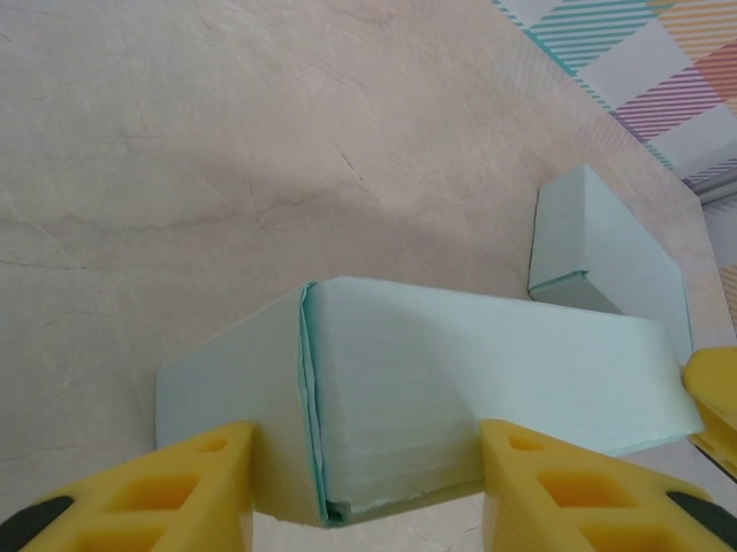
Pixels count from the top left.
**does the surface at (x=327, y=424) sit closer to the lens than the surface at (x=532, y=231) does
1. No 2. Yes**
2. Yes

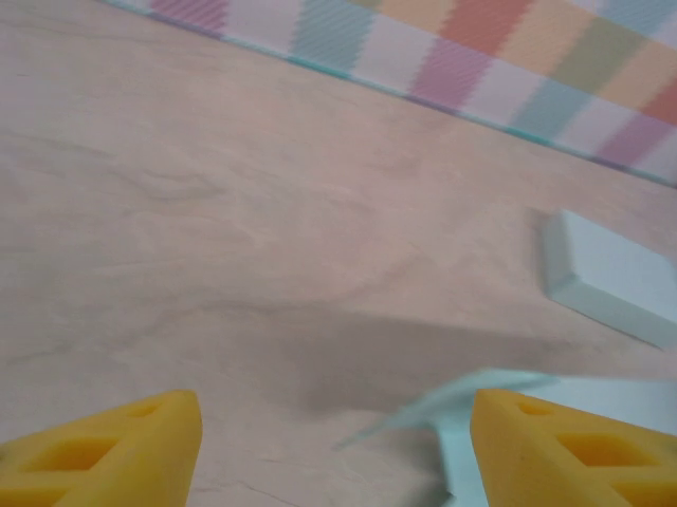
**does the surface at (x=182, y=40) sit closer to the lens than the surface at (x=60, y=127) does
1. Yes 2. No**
2. No

